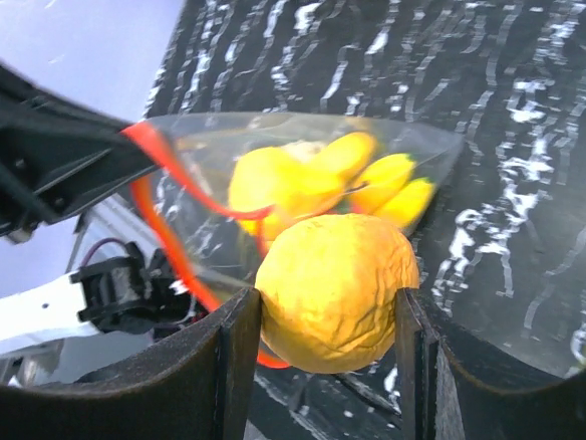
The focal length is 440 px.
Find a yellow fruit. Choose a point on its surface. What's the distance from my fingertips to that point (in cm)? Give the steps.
Where the fingertips would meet: at (329, 296), depth ≈ 14.9 cm
Yellow fruit: at (336, 268), depth ≈ 13.9 cm
Ahead = object depth - fingertip depth = 13.9 - 14.9 = -1.0 cm
Right of the fingertips ≈ 0.3 cm
Down from the fingertips ≈ -1.0 cm
Distance = √(ahead² + right² + down²) = √((-1.0)² + 0.3² + (-1.0)²) = 1.4 cm
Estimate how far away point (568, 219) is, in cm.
38.0
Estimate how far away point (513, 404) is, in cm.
4.7
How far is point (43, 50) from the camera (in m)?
0.61
